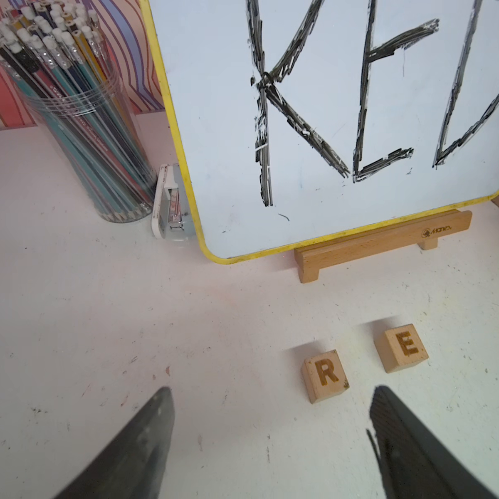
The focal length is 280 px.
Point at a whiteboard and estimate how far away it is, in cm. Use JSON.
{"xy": [267, 65], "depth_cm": 19.7}
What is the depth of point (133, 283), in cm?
29.7
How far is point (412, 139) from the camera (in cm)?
25.5
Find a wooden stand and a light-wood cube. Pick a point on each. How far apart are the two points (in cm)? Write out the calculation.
Wooden stand: pixel (422, 231), depth ≈ 28.3 cm
Light-wood cube: pixel (322, 369), depth ≈ 23.0 cm
Difference across the image ≈ 15.5 cm
Depth difference = 28.3 - 23.0 = 5.3 cm
Total distance = √(difference across the image² + depth difference²) = √(15.5² + 5.3²) = 16.4 cm
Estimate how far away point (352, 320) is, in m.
0.28
